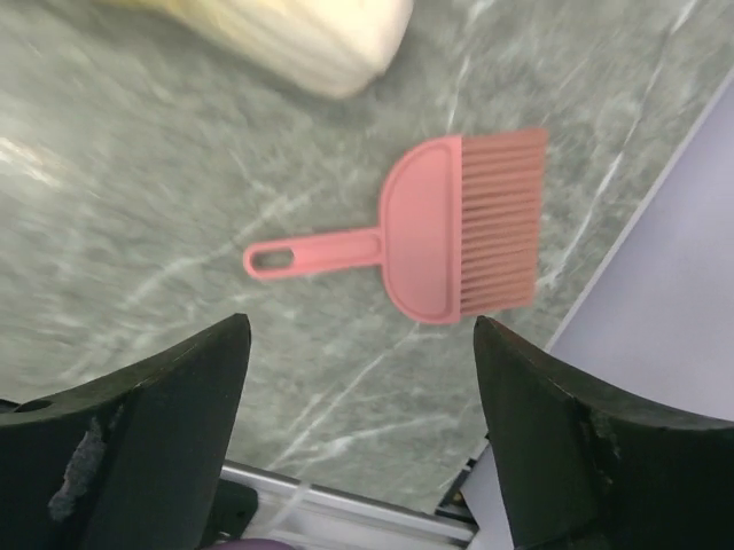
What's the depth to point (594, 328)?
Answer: approximately 0.359 meters
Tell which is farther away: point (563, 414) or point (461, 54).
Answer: point (461, 54)
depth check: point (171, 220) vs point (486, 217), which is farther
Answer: point (486, 217)
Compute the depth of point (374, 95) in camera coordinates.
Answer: approximately 0.252 meters
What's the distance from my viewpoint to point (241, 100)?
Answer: approximately 0.235 meters
